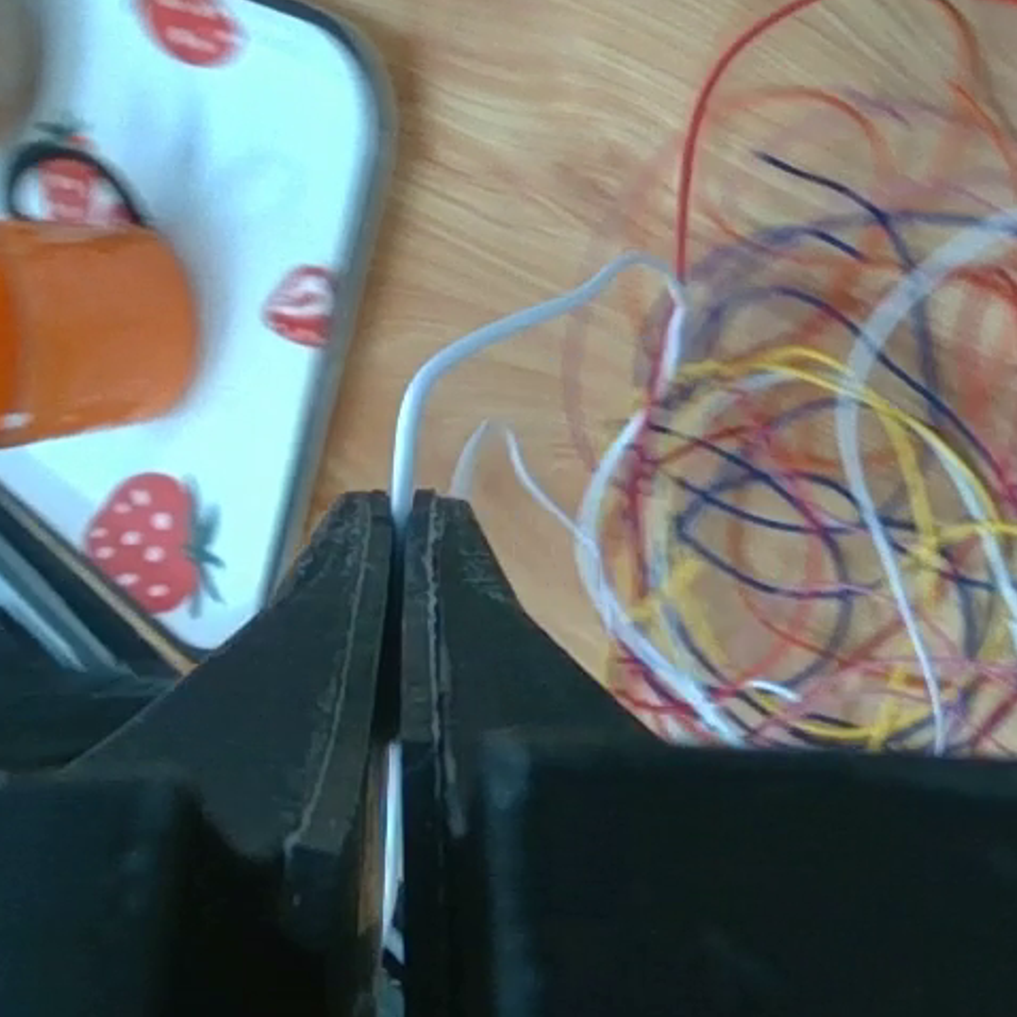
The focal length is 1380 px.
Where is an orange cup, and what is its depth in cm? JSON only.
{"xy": [52, 335], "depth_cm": 50.7}
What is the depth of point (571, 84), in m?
0.433
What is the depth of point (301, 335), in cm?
52.0
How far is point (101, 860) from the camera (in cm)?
3.3
